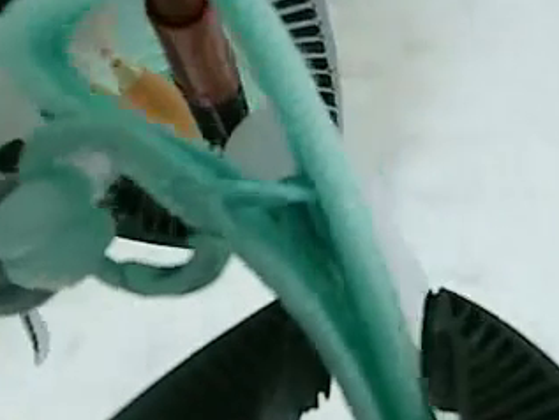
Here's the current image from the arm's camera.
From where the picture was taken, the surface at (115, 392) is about 30 cm away.
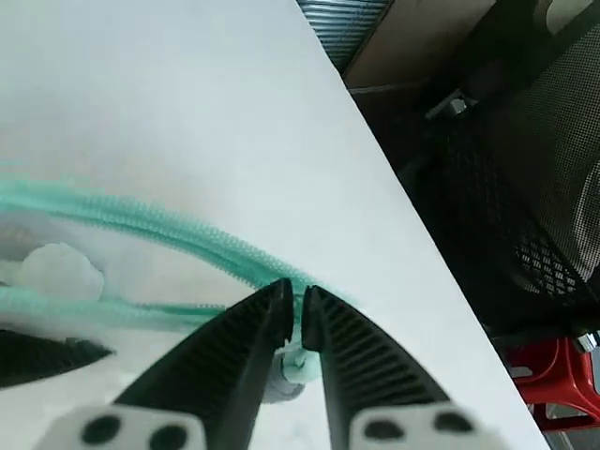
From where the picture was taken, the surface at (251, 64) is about 39 cm away.
